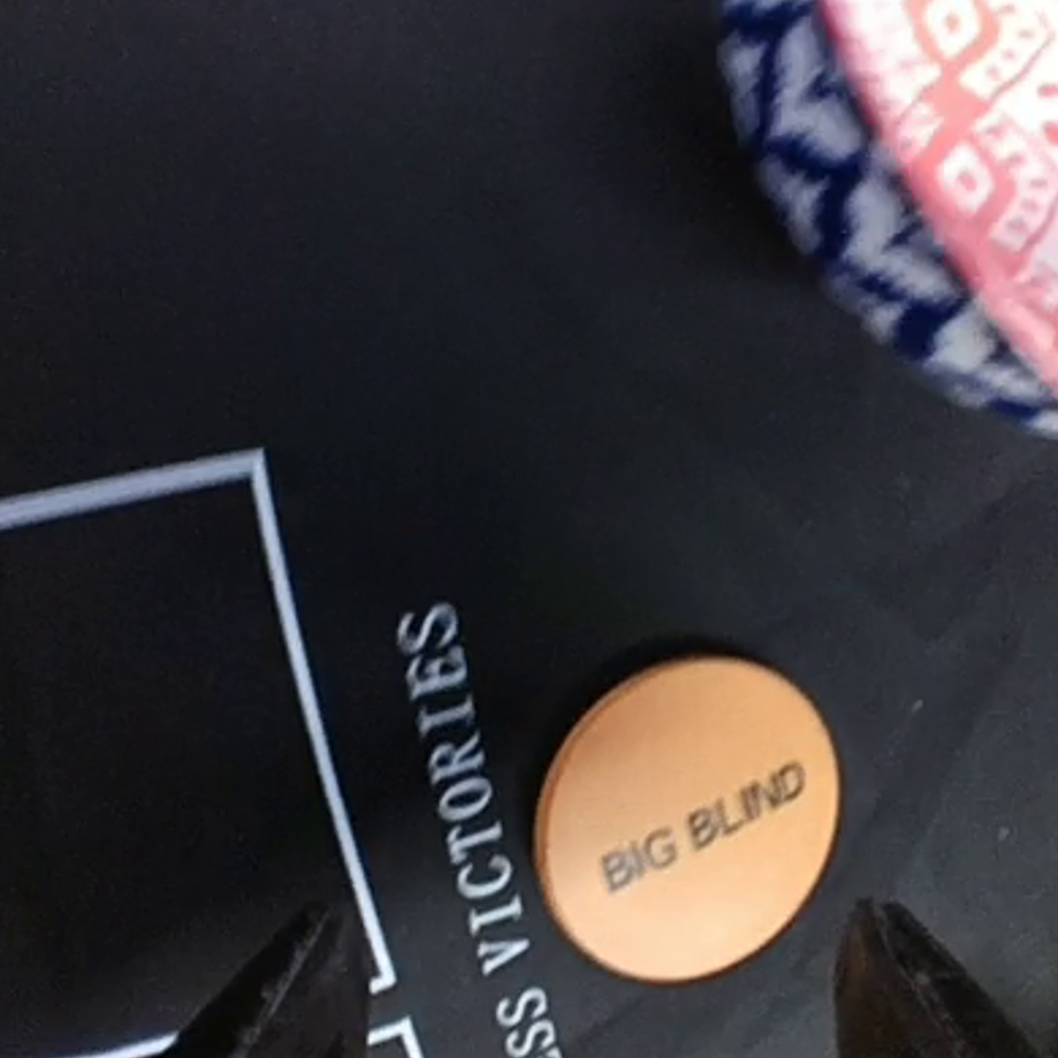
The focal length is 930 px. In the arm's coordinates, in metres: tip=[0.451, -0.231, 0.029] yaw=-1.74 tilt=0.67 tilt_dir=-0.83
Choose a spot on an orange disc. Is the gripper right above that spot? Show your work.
Orange disc: pixel (695, 790)
Going straight down, the gripper lands at: (518, 878)
Error right in the image ~ 0.026 m
Error up in the image ~ 0.009 m
Image right, in the arm's axes = (cos(yaw), sin(yaw)) = (cos(-1.74), sin(-1.74)) = (-0.168, -0.986)
Image up, in the arm's axes = (-sin(yaw), cos(yaw)) = (0.986, -0.168)
Move = error right * image right + error up * image up = 0.026 * (-0.168, -0.986) + 0.009 * (0.986, -0.168) = (0.005, -0.027) m
New position = tip + move = (0.451, -0.231) + (0.005, -0.027) = (0.456, -0.258) m
Length of the move = sqrt(0.005**2 + (-0.027)**2) = 0.027 m
Lined up (within 0.02 m)? 0.027 >= 0.02, so no
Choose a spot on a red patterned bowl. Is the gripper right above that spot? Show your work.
Red patterned bowl: pixel (1051, 47)
Going straight down, the gripper lands at: (518, 878)
Error right in the image ~ 0.094 m
Error up in the image ~ 0.136 m
Image right, in the arm's axes = (cos(yaw), sin(yaw)) = (cos(-1.74), sin(-1.74)) = (-0.168, -0.986)
Image up, in the arm's axes = (-sin(yaw), cos(yaw)) = (0.986, -0.168)
Move = error right * image right + error up * image up = 0.094 * (-0.168, -0.986) + 0.136 * (0.986, -0.168) = (0.118, -0.116) m
New position = tip + move = (0.451, -0.231) + (0.118, -0.116) = (0.569, -0.347) m
Length of the move = sqrt(0.118**2 + (-0.116)**2) = 0.165 m
Lined up (within 0.02 m)? 0.165 >= 0.02, so no
